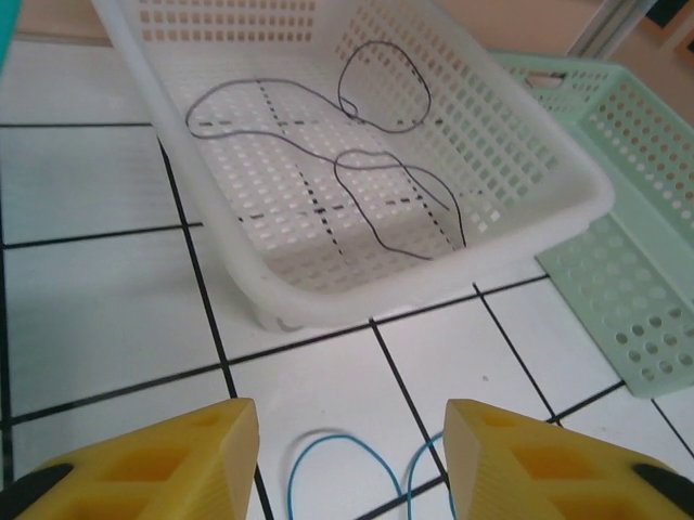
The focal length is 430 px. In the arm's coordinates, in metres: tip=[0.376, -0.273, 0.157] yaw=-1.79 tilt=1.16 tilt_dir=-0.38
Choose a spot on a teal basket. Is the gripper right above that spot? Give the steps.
Teal basket: at (622, 275)
Going straight down, the gripper lands at: (244, 514)
Gap right in the image ~ 0.240 m
Gap up in the image ~ 0.153 m
Image right, in the arm's axes = (cos(yaw), sin(yaw)) = (cos(-1.79), sin(-1.79)) = (-0.217, -0.976)
Image up, in the arm's axes = (-sin(yaw), cos(yaw)) = (0.976, -0.217)
Move = gap right * image right + gap up * image up = 0.240 * (-0.217, -0.976) + 0.153 * (0.976, -0.217) = (0.097, -0.267) m
Goal = tip + move = (0.376, -0.273) + (0.097, -0.267) = (0.473, -0.540) m
Distance to move = sqrt(0.097**2 + (-0.267)**2) = 0.284 m
Lined up (within 0.02 m)? 0.284 >= 0.02, so no
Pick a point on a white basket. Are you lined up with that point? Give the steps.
White basket: at (299, 249)
Going straight down, the gripper lands at: (244, 514)
Gap right in the image ~ 0.014 m
Gap up in the image ~ 0.160 m
Image right, in the arm's axes = (cos(yaw), sin(yaw)) = (cos(-1.79), sin(-1.79)) = (-0.217, -0.976)
Image up, in the arm's axes = (-sin(yaw), cos(yaw)) = (0.976, -0.217)
Move = gap right * image right + gap up * image up = 0.014 * (-0.217, -0.976) + 0.160 * (0.976, -0.217) = (0.153, -0.048) m
Goal = tip + move = (0.376, -0.273) + (0.153, -0.048) = (0.529, -0.321) m
Distance to move = sqrt(0.153**2 + (-0.048)**2) = 0.160 m
Lined up (within 0.02 m)? 0.160 >= 0.02, so no
